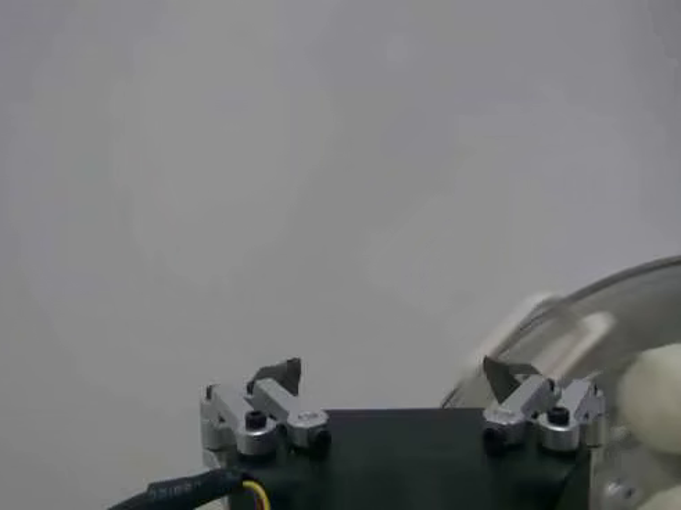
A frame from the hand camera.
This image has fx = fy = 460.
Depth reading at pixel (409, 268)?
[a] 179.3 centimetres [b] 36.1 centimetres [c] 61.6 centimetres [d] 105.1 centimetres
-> c
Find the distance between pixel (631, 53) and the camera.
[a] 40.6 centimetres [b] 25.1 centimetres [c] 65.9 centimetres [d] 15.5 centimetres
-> c
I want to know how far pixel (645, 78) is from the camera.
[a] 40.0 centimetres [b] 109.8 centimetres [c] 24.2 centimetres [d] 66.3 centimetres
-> d
